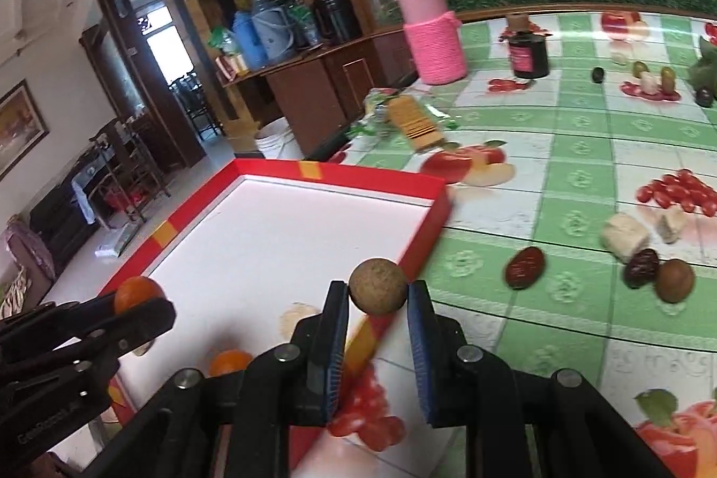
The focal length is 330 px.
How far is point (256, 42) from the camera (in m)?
1.47
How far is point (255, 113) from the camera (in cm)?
198.9
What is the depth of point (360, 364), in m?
0.16
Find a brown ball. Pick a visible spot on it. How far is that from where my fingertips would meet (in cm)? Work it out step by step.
Where the fingertips would meet: pixel (378, 300), depth ~ 12.9 cm
Brown ball: pixel (377, 282), depth ~ 10.9 cm
Ahead = object depth - fingertip depth = 10.9 - 12.9 = -2.0 cm
Right of the fingertips ~ 0.0 cm
Down from the fingertips ~ -1.2 cm
Total distance = sqrt(ahead**2 + right**2 + down**2) = sqrt((-2.0)**2 + 0.0**2 + (-1.2)**2) = 2.3 cm
